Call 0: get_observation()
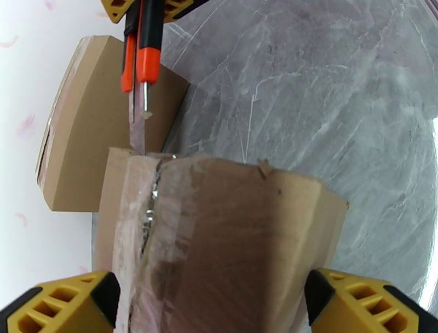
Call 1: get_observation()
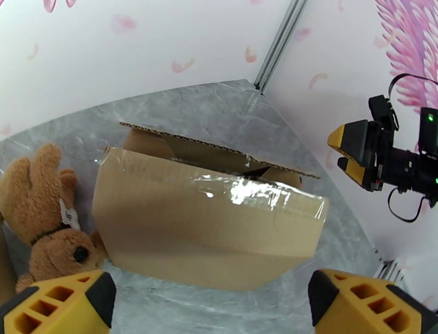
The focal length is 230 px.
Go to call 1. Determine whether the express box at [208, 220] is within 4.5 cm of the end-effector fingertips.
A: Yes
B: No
B
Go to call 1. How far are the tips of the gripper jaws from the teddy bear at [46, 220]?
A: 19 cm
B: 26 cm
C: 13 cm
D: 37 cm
B
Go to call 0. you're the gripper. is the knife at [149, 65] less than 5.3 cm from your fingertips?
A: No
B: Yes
A
